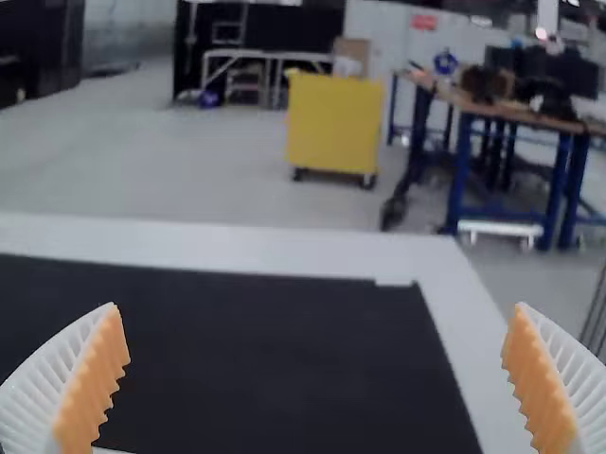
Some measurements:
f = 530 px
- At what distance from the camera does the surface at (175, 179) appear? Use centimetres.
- 364.8 centimetres
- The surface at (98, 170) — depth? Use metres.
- 3.730 metres
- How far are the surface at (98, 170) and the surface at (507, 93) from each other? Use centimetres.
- 298.8 centimetres
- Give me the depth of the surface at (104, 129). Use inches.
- 197.7 inches
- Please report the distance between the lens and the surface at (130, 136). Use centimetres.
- 477.4 centimetres
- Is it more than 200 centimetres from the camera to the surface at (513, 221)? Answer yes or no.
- yes
